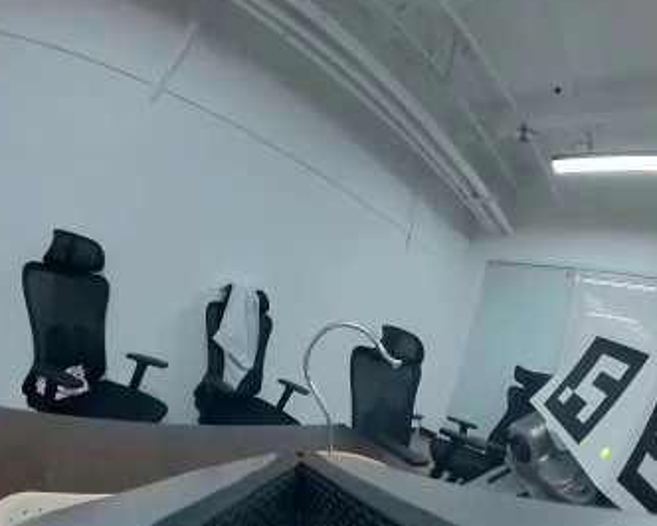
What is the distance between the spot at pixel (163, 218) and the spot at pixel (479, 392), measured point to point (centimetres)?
357.5 cm

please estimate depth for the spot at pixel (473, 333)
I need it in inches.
Roughly 136.0 in.

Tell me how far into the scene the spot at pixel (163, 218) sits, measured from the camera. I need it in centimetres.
Somewhere near 160.7 cm.

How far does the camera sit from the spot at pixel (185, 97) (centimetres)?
Looks like 167.3 cm.

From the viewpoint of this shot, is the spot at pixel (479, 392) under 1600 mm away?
no

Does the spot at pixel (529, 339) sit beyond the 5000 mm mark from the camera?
no

